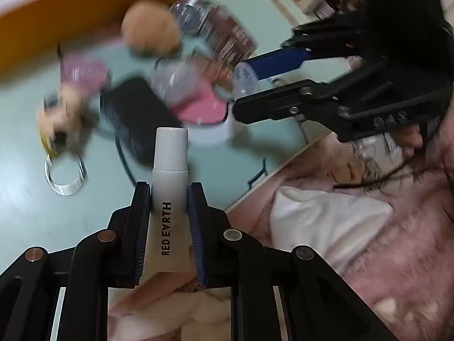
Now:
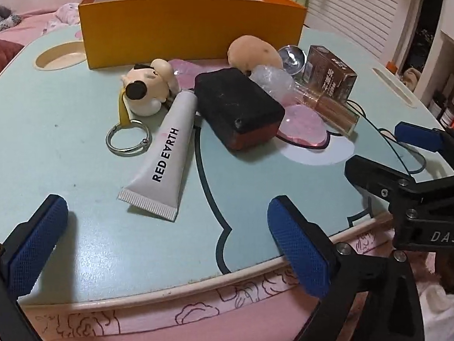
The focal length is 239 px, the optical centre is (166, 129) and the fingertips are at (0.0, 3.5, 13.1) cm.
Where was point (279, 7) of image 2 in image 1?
out of view
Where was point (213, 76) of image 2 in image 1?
[118, 95]
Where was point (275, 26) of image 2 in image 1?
out of view
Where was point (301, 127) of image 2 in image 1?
[205, 108]
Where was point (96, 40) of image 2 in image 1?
out of view
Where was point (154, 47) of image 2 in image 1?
[41, 40]
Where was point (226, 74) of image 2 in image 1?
[132, 94]
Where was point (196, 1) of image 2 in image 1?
out of view
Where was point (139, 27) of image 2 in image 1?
[21, 30]
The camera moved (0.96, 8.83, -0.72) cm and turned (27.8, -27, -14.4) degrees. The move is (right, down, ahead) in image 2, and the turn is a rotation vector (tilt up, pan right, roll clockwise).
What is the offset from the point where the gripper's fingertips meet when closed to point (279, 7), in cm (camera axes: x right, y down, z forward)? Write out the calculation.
Same point in image 1: out of view, so can't triangulate
Depth ≈ 20.2 cm
Right of the camera ≈ 11.6 cm
Down from the camera ≈ -12.6 cm
From the fingertips = (right, down, depth) - fingertips = (11.6, -12.6, 20.2) - (0.0, 3.5, 13.1) = (11.6, -16.1, 7.1) cm
Would closing now pinch that exact spot? no
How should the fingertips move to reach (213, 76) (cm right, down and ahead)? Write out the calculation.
Same point in image 1: (118, 95)
Lens distortion: small
Without the rotation = (118, 95) rotated by (-27.8, 27, 14.4) degrees = (229, 220)
Disparity in y = 220 - 76 = 144 px
Pixels from centre = 220 - 129 = 91 px
Depth = (focal length · move down - pixels from centre · move ahead) / disparity = (239 · 8.83 - 91 · (-0.72)) / 144 = (2110.37 - (-65.52)) / 144 = 2175.89 / 144 = 15.1 cm
Right of the camera ≈ 3.1 cm
Down from the camera ≈ -3.5 cm
From the fingertips = (right, down, depth) - fingertips = (3.1, -3.5, 15.1) - (0.0, 3.5, 13.1) = (3.1, -7.0, 2.0) cm
Would closing now pinch that exact spot? no
